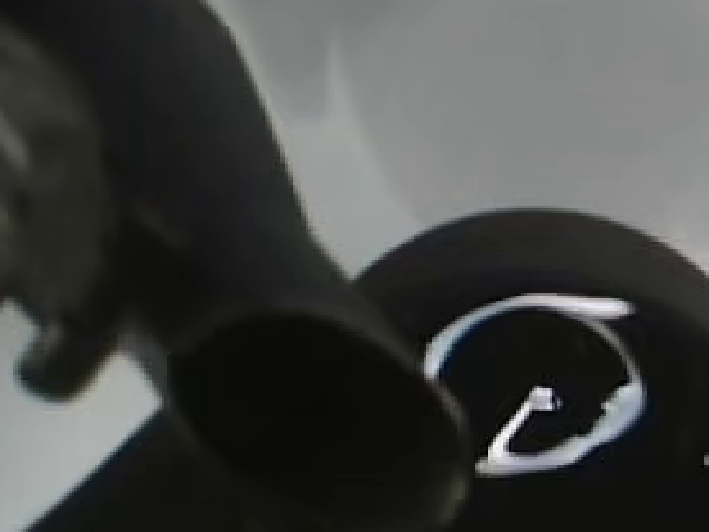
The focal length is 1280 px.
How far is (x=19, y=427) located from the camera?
7.28 inches

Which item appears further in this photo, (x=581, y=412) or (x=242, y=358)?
(x=581, y=412)

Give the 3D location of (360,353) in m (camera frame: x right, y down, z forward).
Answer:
(0.000, 0.005, 0.083)

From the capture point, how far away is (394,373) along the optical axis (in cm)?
8.3

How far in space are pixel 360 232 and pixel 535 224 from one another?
0.046 metres

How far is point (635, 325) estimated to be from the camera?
0.408ft

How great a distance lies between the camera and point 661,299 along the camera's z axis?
119 mm

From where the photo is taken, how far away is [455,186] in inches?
6.55

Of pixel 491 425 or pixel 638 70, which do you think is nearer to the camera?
pixel 491 425

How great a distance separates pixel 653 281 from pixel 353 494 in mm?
48

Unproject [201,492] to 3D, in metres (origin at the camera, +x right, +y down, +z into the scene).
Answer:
(-0.011, 0.016, 0.099)

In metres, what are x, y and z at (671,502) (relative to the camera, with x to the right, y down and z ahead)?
(0.031, 0.023, 0.127)

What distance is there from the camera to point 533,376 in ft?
0.433

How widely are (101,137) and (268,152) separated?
0.049ft

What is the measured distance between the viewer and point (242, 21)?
16.8 centimetres

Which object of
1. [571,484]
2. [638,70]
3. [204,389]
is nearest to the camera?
[204,389]

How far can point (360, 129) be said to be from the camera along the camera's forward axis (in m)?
0.167

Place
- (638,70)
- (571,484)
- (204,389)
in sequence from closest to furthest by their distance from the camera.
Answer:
(204,389)
(571,484)
(638,70)

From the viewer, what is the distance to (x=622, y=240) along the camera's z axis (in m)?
0.129

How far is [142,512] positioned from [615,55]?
0.091 meters

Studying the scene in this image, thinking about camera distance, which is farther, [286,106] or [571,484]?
[286,106]
